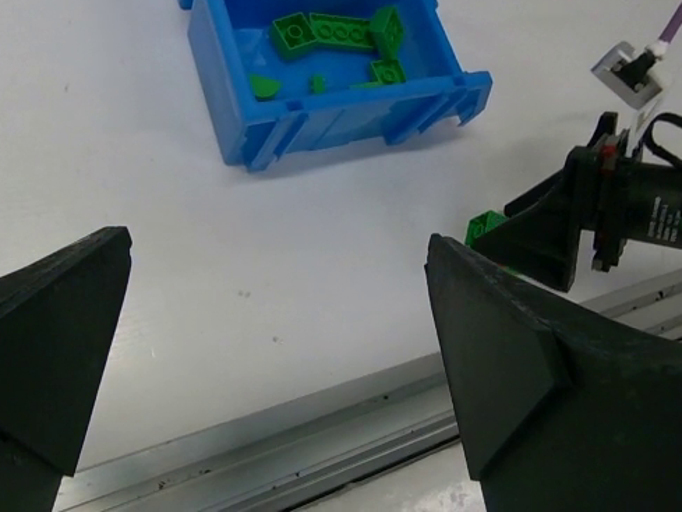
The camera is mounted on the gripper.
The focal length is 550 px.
Along the camera's axes, how far is it from the tiny green brick at pixel (271, 89) to the small green brick at pixel (388, 31) in each of left/right, up/down and forward/back? (Unit: millimeters)
Answer: right: 106 / up: 67 / forward: 72
Would the green lego at pixel (292, 36) be too wide for fingers opened to 89 millimetres? Yes or no?
Answer: No.
So if the green lego at pixel (292, 36) were to go to where the tiny green brick at pixel (271, 89) is, what's that move in the camera's left/right, up/down and forward/back? (Unit: millimeters)
Answer: left: 16 / down: 55 / back: 45
